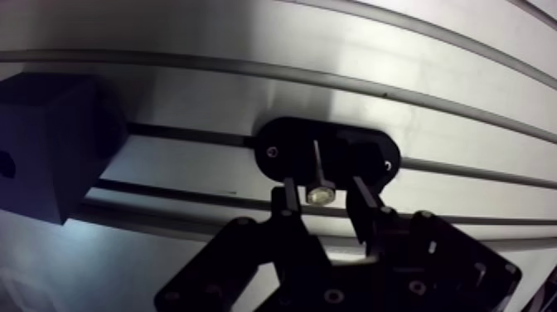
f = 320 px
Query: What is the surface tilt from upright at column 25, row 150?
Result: 89°
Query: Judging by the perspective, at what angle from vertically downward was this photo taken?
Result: 27°
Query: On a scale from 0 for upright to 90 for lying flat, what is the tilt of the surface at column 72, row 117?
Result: 1°
